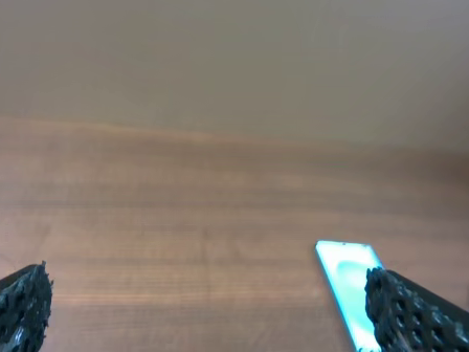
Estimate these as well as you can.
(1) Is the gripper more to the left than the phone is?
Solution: Yes.
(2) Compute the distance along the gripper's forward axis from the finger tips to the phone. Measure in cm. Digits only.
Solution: 22
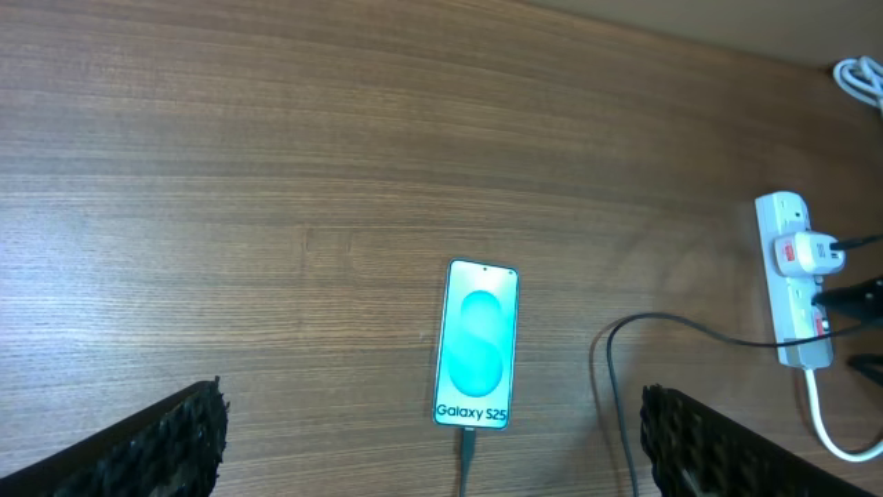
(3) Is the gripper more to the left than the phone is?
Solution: Yes.
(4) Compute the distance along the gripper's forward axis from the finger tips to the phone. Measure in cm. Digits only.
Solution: 27
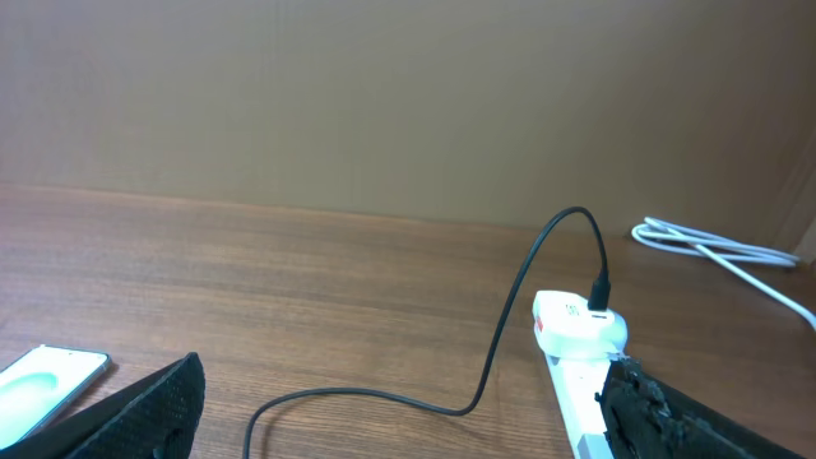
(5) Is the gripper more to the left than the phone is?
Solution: No.
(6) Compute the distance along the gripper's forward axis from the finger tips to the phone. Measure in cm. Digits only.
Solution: 16
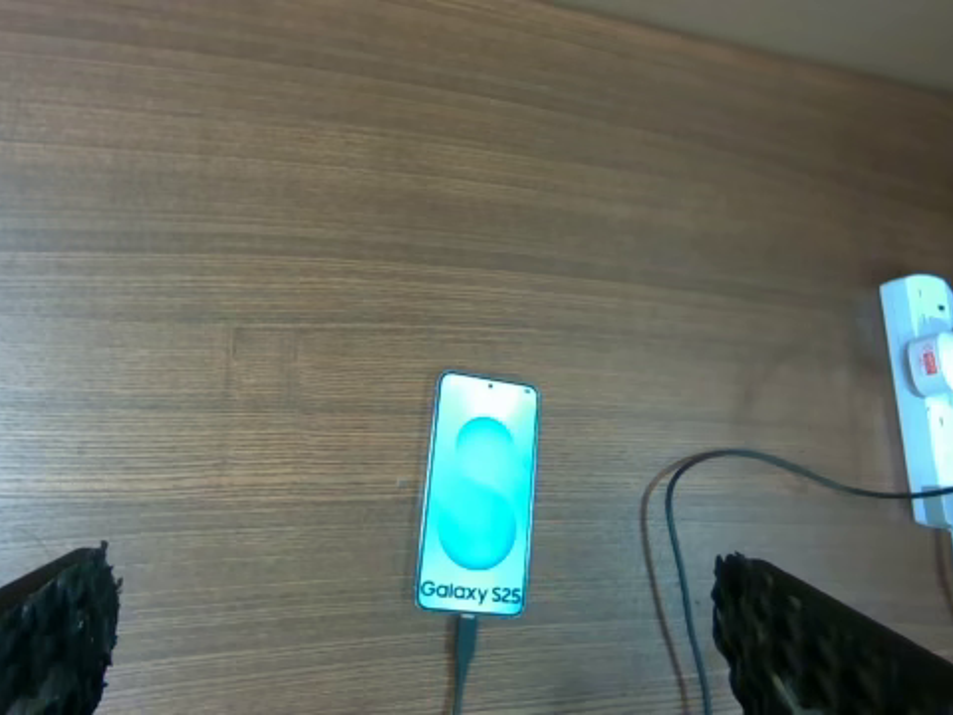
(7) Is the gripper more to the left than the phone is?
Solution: Yes.
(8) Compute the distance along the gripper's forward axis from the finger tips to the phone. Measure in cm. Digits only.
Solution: 27
